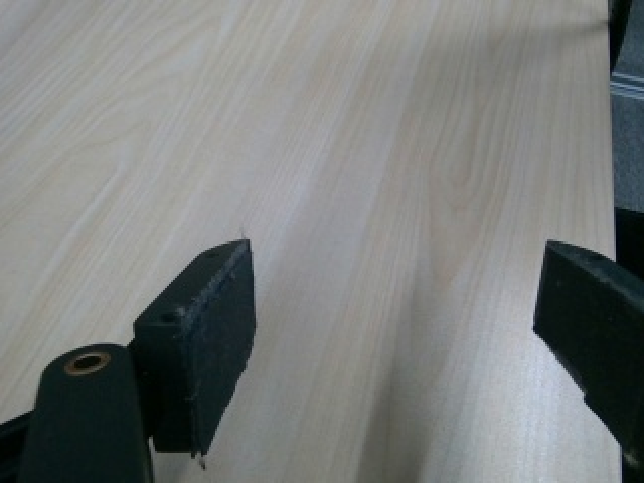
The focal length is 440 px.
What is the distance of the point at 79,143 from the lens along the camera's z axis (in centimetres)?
22.8

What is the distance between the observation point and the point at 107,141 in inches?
8.94

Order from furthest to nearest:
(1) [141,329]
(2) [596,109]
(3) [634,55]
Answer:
(3) [634,55]
(2) [596,109]
(1) [141,329]

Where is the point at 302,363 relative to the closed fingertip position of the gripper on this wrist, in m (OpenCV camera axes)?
(-0.026, 0.037, 0.049)

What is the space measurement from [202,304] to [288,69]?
0.664 ft

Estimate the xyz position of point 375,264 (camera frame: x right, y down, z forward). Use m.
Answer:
(0.022, 0.010, 0.181)

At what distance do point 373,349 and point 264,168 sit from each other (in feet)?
0.332

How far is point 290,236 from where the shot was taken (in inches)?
7.50

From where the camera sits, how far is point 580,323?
82mm

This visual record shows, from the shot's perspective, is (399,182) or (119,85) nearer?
(399,182)

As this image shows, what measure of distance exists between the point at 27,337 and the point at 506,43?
28.1cm

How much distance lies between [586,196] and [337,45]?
162 millimetres

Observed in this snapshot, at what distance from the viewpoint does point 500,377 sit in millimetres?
153

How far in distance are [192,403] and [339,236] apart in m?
0.123

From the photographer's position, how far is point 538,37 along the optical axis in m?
0.252

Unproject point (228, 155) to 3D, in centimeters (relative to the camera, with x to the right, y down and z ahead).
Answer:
(-4.5, -4.2, 21.7)

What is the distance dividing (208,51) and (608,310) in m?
0.254

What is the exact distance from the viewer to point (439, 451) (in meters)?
0.142

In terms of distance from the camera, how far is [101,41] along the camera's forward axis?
0.892 feet

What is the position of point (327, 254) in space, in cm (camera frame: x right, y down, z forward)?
(0.2, 0.5, 18.5)

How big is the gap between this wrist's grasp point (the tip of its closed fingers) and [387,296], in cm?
6.3

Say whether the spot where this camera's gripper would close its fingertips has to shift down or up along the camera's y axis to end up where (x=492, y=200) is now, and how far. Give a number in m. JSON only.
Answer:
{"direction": "up", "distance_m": 0.026}

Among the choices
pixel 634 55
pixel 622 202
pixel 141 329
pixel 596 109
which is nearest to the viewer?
pixel 141 329

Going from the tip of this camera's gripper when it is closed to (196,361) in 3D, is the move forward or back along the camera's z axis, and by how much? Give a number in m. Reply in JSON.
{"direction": "back", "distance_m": 0.039}

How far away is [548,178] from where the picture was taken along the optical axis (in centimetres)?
19.8

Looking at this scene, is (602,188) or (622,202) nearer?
(602,188)

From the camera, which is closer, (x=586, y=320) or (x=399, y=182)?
(x=586, y=320)
